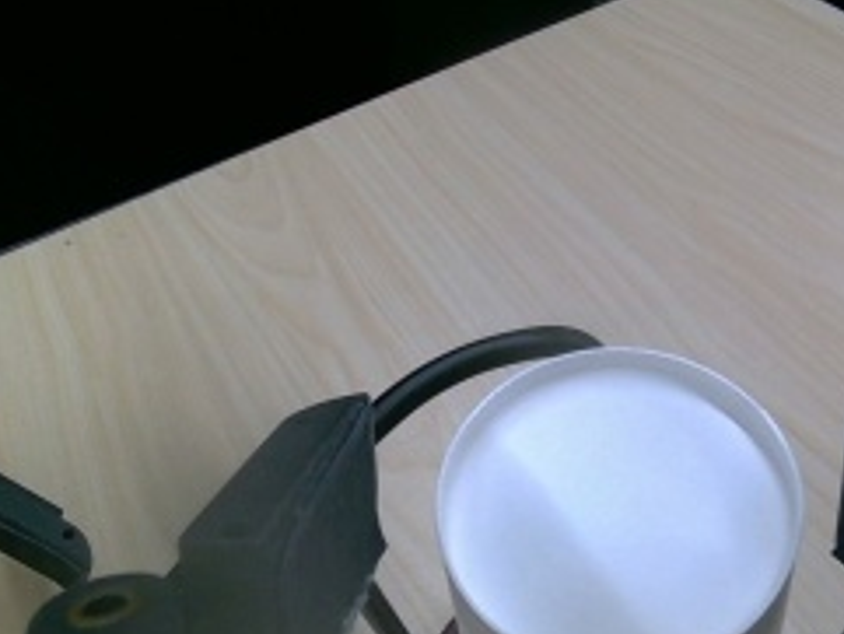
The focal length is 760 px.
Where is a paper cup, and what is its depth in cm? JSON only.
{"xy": [621, 478], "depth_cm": 12.3}
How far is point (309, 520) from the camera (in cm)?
7.5
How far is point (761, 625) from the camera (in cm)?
10.8
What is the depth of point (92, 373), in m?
0.327
